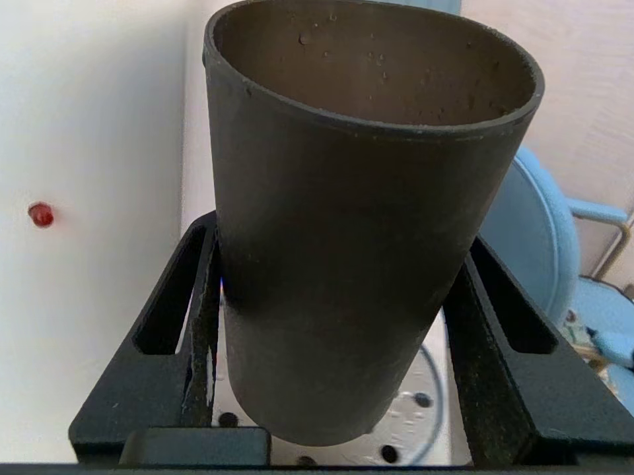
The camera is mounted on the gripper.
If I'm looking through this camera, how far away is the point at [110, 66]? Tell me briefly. About 4 inches from the camera.
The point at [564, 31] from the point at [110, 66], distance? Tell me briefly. roughly 48 inches
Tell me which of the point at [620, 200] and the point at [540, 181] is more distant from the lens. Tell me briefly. The point at [620, 200] lies farther out.
